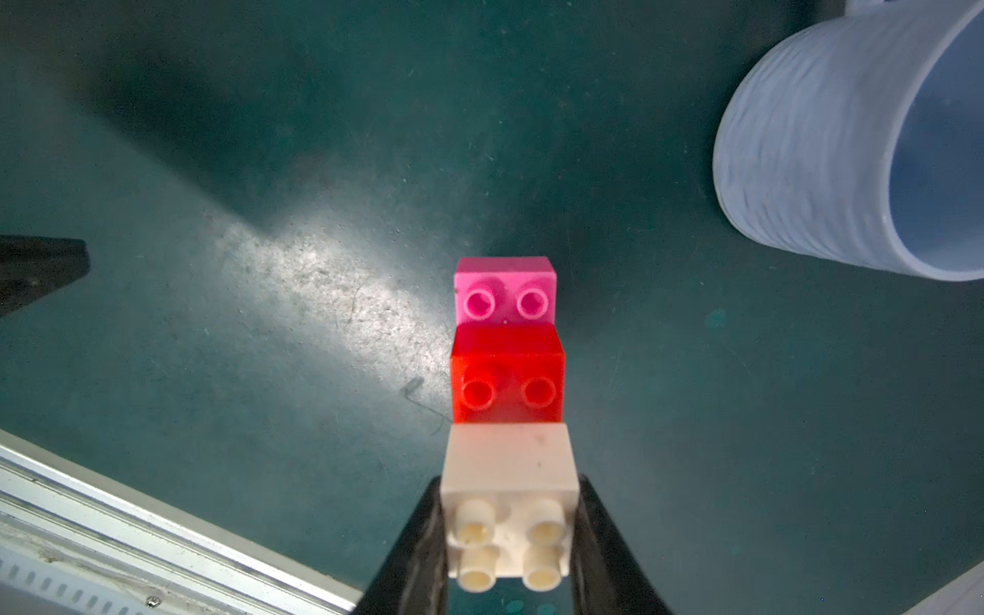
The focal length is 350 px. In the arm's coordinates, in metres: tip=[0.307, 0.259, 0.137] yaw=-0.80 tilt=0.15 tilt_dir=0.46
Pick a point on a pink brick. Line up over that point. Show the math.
Pink brick: pixel (504, 289)
Going straight down, the gripper lands at: (500, 499)
Gap right in the image ≈ 0.002 m
Gap up in the image ≈ 0.047 m
Image right, in the arm's axes = (cos(yaw), sin(yaw)) = (cos(-0.80), sin(-0.80)) = (0.697, -0.717)
Image up, in the arm's axes = (-sin(yaw), cos(yaw)) = (0.717, 0.697)
Move = gap right × image right + gap up × image up = 0.002 × (0.697, -0.717) + 0.047 × (0.717, 0.697) = (0.035, 0.031) m
Target = tip + move = (0.307, 0.259) + (0.035, 0.031) = (0.342, 0.290) m
Distance to move = √(0.035² + 0.031²) = 0.047 m
Lined up to begin with (within 0.02 m)? 0.047 ≥ 0.02, so no
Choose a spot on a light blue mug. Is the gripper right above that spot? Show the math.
Light blue mug: pixel (848, 148)
Going straight down, the gripper lands at: (500, 499)
Gap right in the image ≈ 0.120 m
Gap up in the image ≈ 0.087 m
Image right, in the arm's axes = (cos(yaw), sin(yaw)) = (cos(-0.80), sin(-0.80)) = (0.697, -0.717)
Image up, in the arm's axes = (-sin(yaw), cos(yaw)) = (0.717, 0.697)
Move = gap right × image right + gap up × image up = 0.120 × (0.697, -0.717) + 0.087 × (0.717, 0.697) = (0.146, -0.025) m
Target = tip + move = (0.307, 0.259) + (0.146, -0.025) = (0.453, 0.234) m
Distance to move = √(0.146² + (-0.025)²) = 0.148 m
Lined up (within 0.02 m)? 0.148 ≥ 0.02, so no
